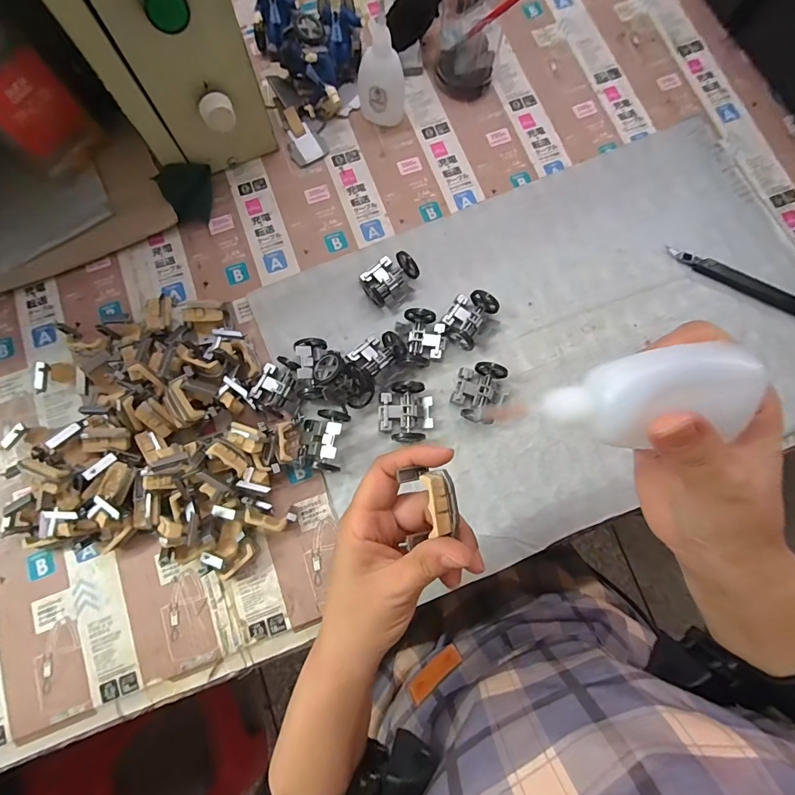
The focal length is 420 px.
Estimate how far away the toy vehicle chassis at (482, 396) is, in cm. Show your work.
Endpoints: (481, 361), (481, 424)
Actual span ~ 5.3 cm
Span in the image = 424 - 361 = 63 px
Depth = focal length * actual span / span in the image = 420 * 5.3 / 63 = 35.3 cm
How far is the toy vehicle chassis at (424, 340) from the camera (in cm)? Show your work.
Endpoints: (423, 308), (423, 365)
Actual span ~ 5.0 cm
Span in the image = 365 - 308 = 57 px
Depth = focal length * actual span / span in the image = 420 * 5.0 / 57 = 36.8 cm
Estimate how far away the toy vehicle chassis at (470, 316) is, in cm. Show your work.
Endpoints: (486, 291), (451, 341)
Actual span ~ 5.4 cm
Span in the image = sqrt((486 - 451)**2 + (341 - 291)**2) = 61 px
Depth = focal length * actual span / span in the image = 420 * 5.4 / 61 = 37.2 cm
